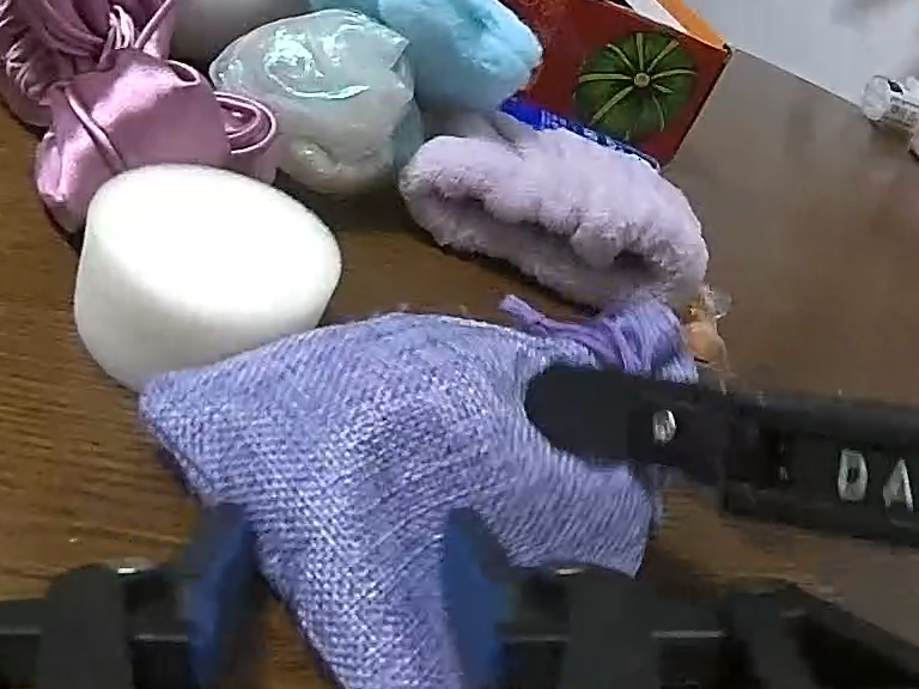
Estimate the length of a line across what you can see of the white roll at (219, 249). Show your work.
Physical span ≈ 6.1 cm
Opposite edges: (75, 300), (314, 216)
Span in pixels = √((314 - 75)² + (300 - 216)²) = 253 px
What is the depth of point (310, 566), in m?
0.153
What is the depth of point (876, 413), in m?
0.119
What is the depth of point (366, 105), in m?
0.266
